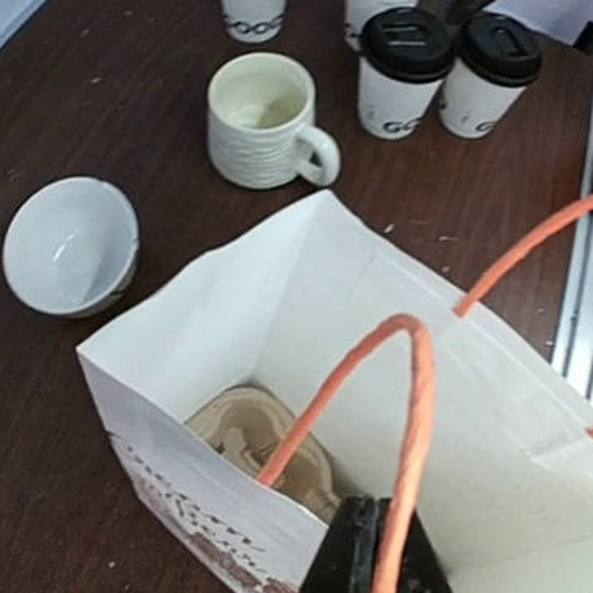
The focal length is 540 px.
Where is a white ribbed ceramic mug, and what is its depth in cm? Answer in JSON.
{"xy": [265, 142], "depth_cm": 43.6}
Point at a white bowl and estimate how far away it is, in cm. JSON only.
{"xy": [73, 238], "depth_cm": 42.6}
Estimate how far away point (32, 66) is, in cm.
52.0
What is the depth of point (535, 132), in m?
0.586
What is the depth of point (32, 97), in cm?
50.4
